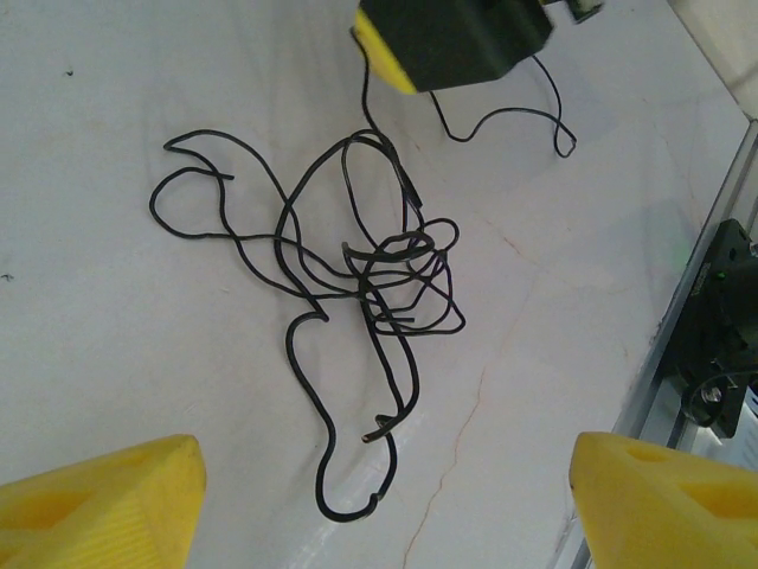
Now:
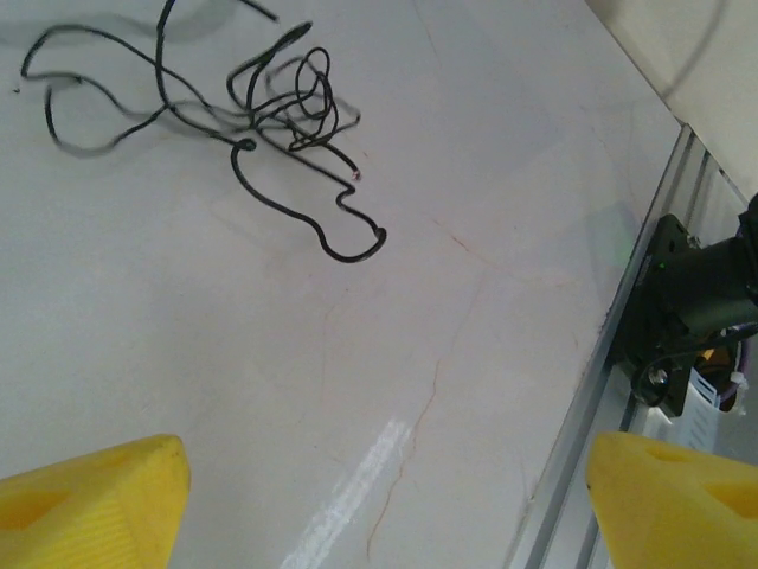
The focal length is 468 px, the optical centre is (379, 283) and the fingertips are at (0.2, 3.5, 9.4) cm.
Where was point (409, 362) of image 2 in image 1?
[453, 369]
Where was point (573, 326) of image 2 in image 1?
[623, 336]
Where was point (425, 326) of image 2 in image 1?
[472, 332]
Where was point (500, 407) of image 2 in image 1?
[544, 419]
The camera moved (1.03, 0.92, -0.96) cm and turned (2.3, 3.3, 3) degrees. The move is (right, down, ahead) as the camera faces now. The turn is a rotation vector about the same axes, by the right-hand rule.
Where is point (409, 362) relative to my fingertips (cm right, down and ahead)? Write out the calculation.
Match in image 1: (453, 369)
Lens distortion: small
With the camera's turn undone = (453, 369) rotated by (-2.3, -3.3, -3) degrees = (431, 385)
Disparity in y = 385 - 362 = 23 px
Pixels from centre = 385 - 283 = 102 px
Depth = (focal length * move down - pixels from centre * move ahead) / disparity = (468 * 0.92 - 102 * (-0.96)) / 23 = (430.56 - (-97.92)) / 23 = 528.48 / 23 = 23.0 cm
Right of the camera = (x - centre x) * depth / focal length = (409 - 379) * 23.0 / 468 = 1.5 cm
Down from the camera = (y - centre y) * depth / focal length = (362 - 283) * 23.0 / 468 = 3.9 cm
Offset = (right, down, depth) - fingertips = (1.5, 3.9, 23.0) - (0.2, 3.5, 9.4) = (1.3, 0.4, 13.6) cm
Between the fingers? no
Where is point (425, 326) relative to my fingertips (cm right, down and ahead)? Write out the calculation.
Match in image 1: (472, 332)
Lens distortion: small
With the camera's turn undone = (472, 332) rotated by (-2.3, -3.3, -3) degrees = (448, 346)
Disparity in x = 448 - 425 = 23 px
Pixels from centre = 448 - 379 = 69 px
Depth = (focal length * move right - pixels from centre * move ahead) / disparity = (468 * 1.03 - 69 * (-0.96)) / 23 = (482.04 - (-66.24)) / 23 = 548.28 / 23 = 23.8 cm
Right of the camera = (x - centre x) * depth / focal length = (425 - 379) * 23.8 / 468 = 2.3 cm
Down from the camera = (y - centre y) * depth / focal length = (326 - 283) * 23.8 / 468 = 2.2 cm
Offset = (right, down, depth) - fingertips = (2.3, 2.2, 23.8) - (0.2, 3.5, 9.4) = (2.1, -1.3, 14.4) cm
Between the fingers? no
